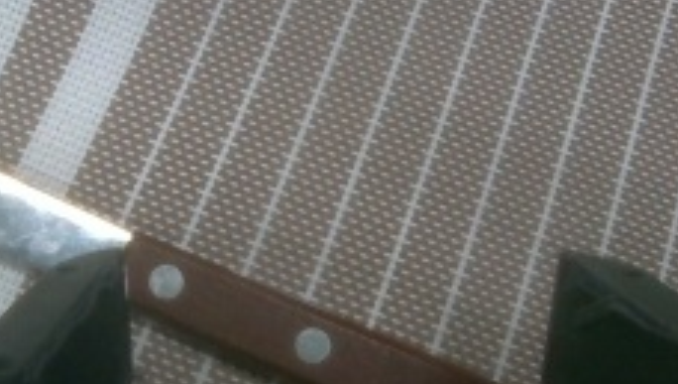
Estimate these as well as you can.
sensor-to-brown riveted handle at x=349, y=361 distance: 11.2 centimeters
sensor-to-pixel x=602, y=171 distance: 14.5 centimeters
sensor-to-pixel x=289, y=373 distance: 11.1 centimeters
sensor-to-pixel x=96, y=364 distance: 7.8 centimeters
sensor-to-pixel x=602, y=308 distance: 8.3 centimeters
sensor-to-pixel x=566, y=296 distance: 9.2 centimeters
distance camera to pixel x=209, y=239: 12.7 centimeters
